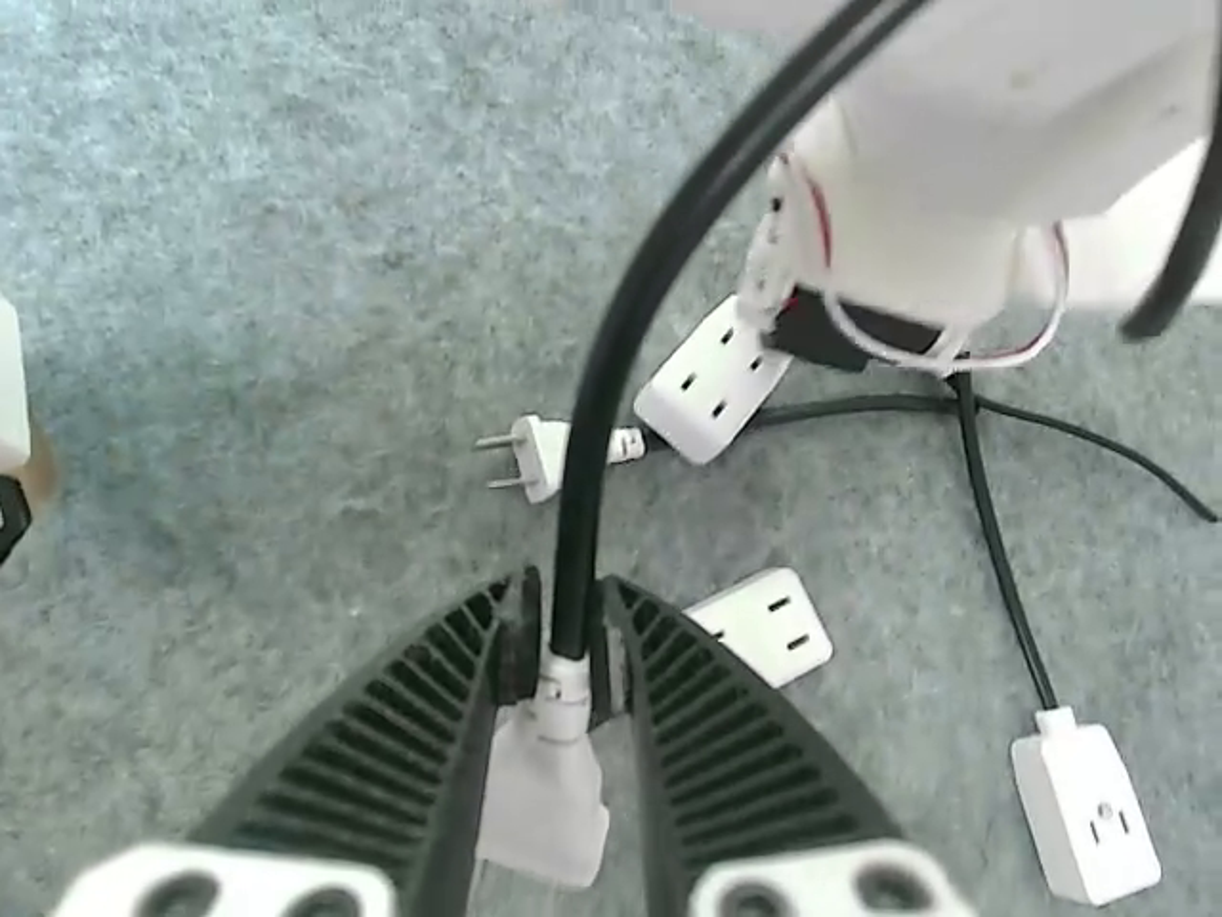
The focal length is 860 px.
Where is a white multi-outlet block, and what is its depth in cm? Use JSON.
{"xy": [709, 388], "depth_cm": 24.8}
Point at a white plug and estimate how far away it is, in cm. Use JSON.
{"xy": [543, 795], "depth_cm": 12.7}
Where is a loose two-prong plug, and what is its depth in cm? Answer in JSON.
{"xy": [539, 459], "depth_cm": 23.9}
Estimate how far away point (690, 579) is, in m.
0.26
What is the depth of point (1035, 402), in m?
0.31
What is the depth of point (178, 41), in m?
0.25
